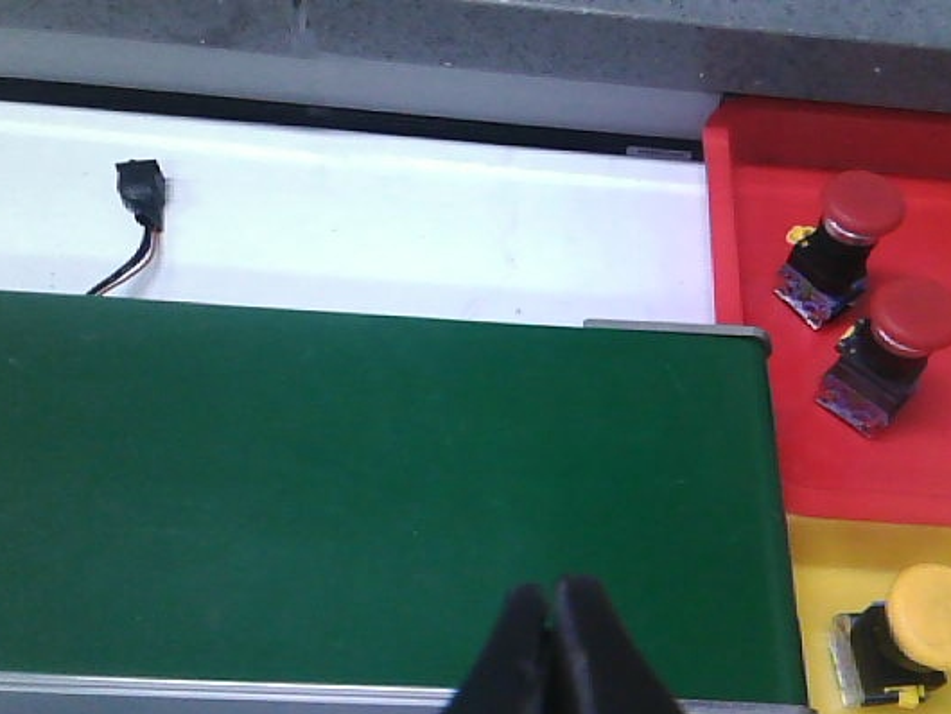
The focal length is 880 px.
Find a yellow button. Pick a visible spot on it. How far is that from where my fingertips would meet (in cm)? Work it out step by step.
Where the fingertips would meet: at (571, 652), depth ≈ 11.7 cm
Yellow button: at (942, 619), depth ≈ 30.1 cm
Forward = object depth - fingertip depth = 30.1 - 11.7 = 18.4 cm
Right of the fingertips ≈ 13.0 cm
Down from the fingertips ≈ 3.9 cm
Straight-line distance = √(forward² + right² + down²) = √(18.4² + 13.0² + 3.9²) = 22.9 cm
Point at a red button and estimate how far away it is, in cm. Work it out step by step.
Location: (863, 201)
Edge pixels: (830, 181), (896, 225)
Span in the image = √((896 - 830)² + (225 - 181)²) = 79 px
Actual span ≈ 3.5 cm
Depth = focal length × actual span / span in the image = 880 × 3.5 / 79 = 39.0 cm
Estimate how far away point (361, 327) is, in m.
0.35
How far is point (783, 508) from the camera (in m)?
0.33
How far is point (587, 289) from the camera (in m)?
0.46
